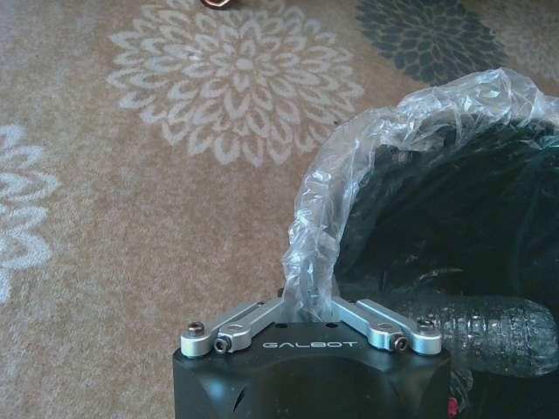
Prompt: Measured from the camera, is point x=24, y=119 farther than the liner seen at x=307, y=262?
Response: Yes

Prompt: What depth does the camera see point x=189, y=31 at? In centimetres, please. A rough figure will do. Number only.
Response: 64

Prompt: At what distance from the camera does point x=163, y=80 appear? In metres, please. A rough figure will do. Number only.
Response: 0.57

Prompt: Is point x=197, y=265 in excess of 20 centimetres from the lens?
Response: Yes

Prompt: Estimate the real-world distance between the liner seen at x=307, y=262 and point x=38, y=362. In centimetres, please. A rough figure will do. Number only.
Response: 37

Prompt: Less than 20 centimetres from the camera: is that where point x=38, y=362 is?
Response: No

